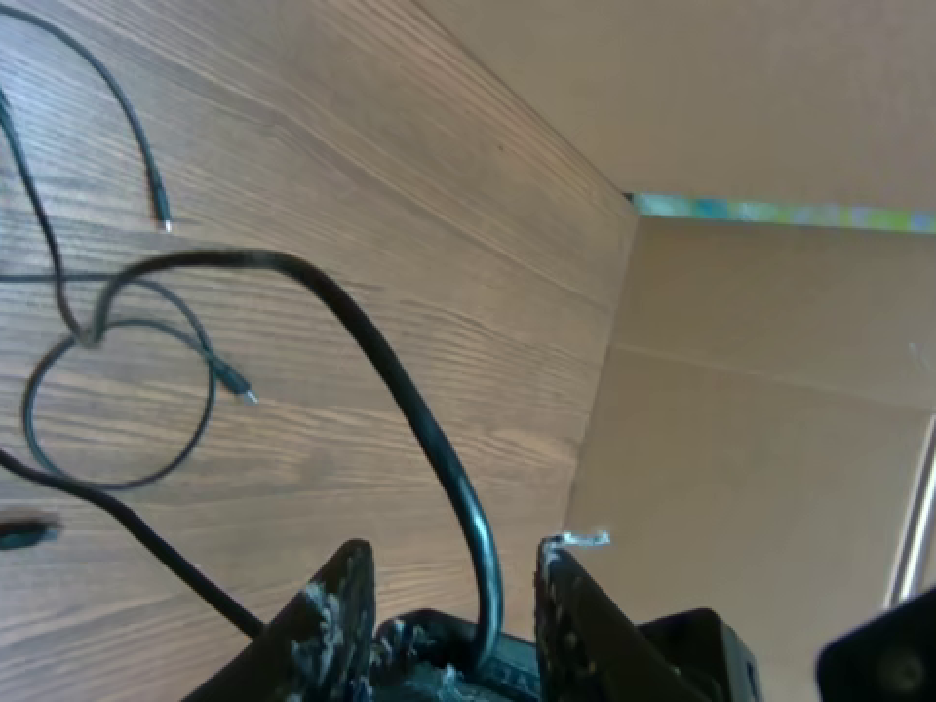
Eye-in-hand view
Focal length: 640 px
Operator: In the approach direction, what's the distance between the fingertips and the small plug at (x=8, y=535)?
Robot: About 23.2 centimeters
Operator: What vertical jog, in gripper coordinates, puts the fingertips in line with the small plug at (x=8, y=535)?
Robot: Down by 20.5 centimeters
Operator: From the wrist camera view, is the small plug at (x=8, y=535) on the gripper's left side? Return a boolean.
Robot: True
